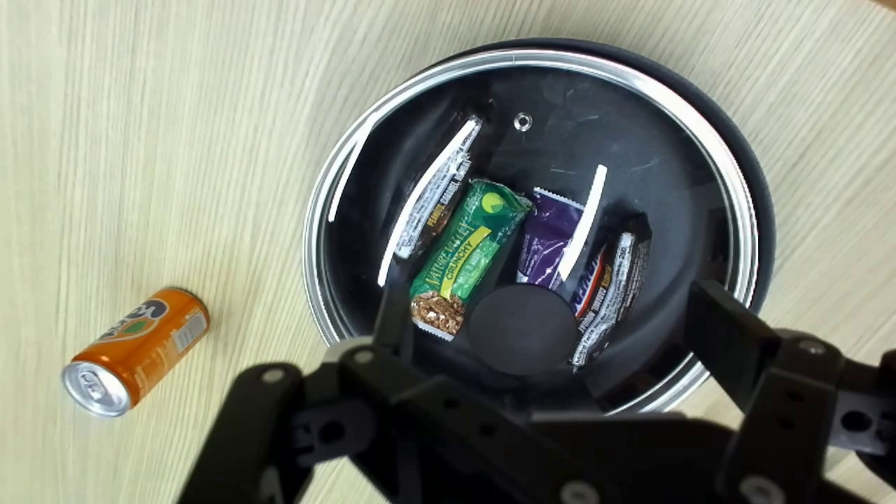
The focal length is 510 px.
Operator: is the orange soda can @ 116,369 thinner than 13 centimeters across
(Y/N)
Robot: Y
